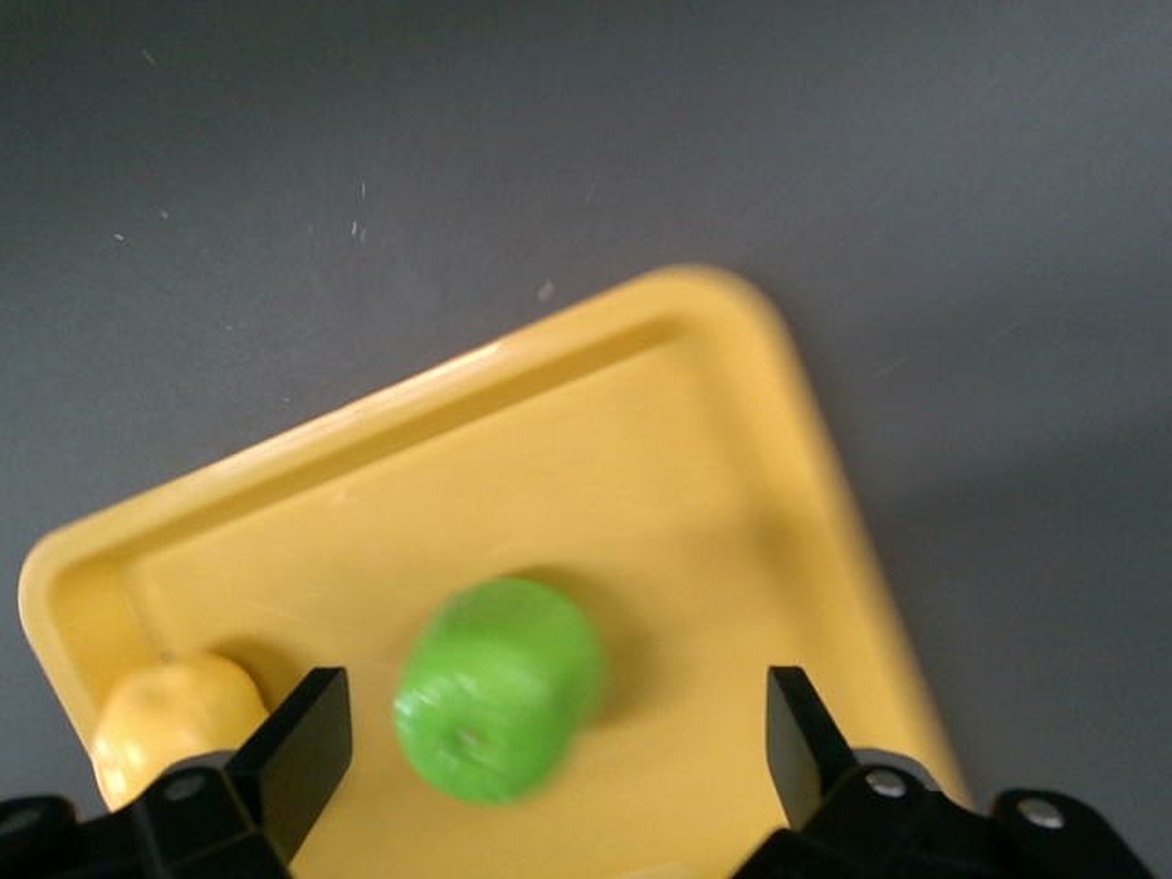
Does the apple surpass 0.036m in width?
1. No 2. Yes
2.
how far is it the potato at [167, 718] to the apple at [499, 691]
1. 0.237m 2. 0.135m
2.
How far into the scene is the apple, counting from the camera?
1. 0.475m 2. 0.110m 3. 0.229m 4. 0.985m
3.
